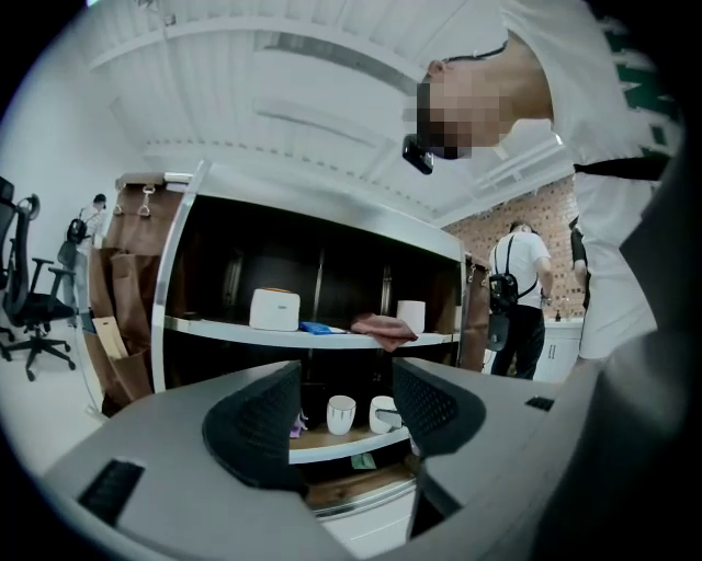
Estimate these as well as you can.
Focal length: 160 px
Which is farther away in this picture, point (233, 297) or point (467, 199)?

point (467, 199)

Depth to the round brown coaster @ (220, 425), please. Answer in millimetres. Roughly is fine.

not visible

Given 200 mm, is point (351, 228) nearer the camera than that?

nope

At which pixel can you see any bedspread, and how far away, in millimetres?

not found

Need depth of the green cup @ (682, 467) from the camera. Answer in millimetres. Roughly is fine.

not in the image

